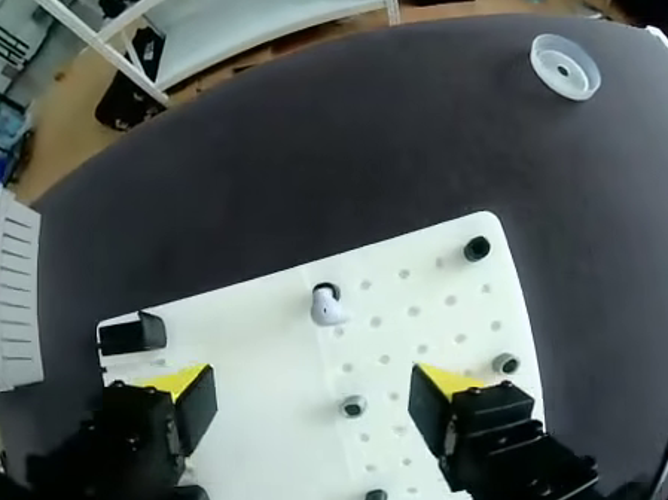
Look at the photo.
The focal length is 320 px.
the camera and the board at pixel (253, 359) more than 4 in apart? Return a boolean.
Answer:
true
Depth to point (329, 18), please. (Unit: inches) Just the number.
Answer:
40.7
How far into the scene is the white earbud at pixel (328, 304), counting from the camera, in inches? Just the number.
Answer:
5.8
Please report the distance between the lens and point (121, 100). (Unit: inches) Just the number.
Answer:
46.4
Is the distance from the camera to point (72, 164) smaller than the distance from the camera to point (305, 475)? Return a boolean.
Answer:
false
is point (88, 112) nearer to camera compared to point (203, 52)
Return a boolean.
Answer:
false
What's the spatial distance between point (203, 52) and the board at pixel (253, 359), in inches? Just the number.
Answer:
56.8
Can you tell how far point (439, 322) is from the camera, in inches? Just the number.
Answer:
6.0
